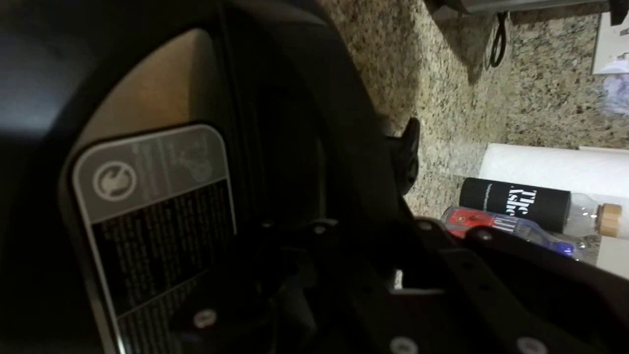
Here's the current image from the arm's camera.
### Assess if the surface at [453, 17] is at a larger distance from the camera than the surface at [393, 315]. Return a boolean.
true

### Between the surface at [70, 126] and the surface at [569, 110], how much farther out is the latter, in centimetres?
65.7 centimetres

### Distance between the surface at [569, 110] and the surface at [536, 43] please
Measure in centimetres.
15.8 centimetres

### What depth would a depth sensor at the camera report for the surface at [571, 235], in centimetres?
57.0 centimetres

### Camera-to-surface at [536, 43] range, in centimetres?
75.2 centimetres

